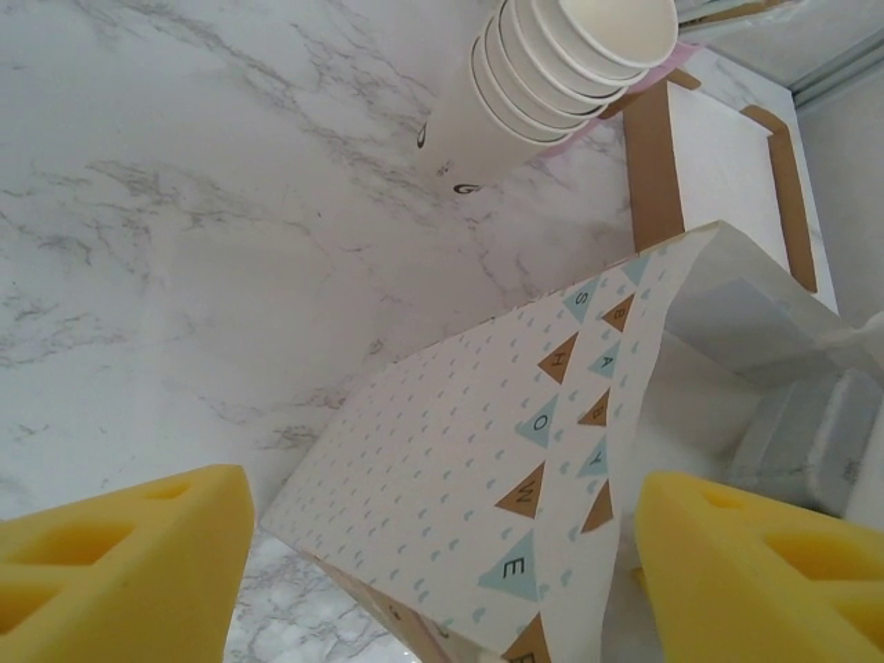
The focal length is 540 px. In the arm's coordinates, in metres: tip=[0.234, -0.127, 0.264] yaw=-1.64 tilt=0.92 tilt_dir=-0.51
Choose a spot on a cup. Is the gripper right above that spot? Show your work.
Cup: pixel (622, 37)
Going straight down, the gripper lands at: (229, 491)
Error right in the picture ≈ 0.136 m
Error up in the picture ≈ 0.226 m
Picture right, in the arm's axes = (cos(yaw), sin(yaw)) = (cos(-1.64), sin(-1.64)) = (-0.069, -0.998)
Picture up, in the arm's axes = (-sin(yaw), cos(yaw)) = (0.998, -0.069)
Move = error right × picture right + error up × picture up = 0.136 × (-0.069, -0.998) + 0.226 × (0.998, -0.069) = (0.216, -0.151) m
Goal = tip + move = (0.234, -0.127) + (0.216, -0.151) = (0.450, -0.278) m
Length of the move = √(0.216² + (-0.151)²) = 0.264 m
Lined up (within 0.02 m)? 0.264 ≥ 0.02, so no
